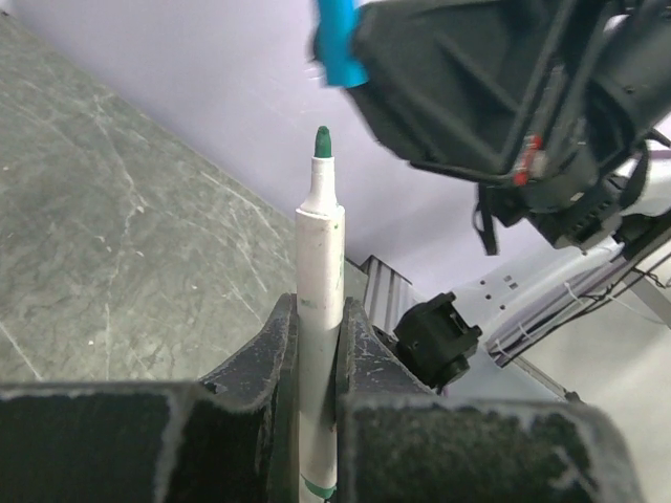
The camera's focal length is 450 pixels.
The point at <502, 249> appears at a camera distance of 768 mm.
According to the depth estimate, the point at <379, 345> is 102 mm from the camera.
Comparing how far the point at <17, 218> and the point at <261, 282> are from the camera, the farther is the point at <261, 282>.
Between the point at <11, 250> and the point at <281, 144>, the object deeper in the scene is the point at <281, 144>.
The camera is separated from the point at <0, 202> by 431 mm.
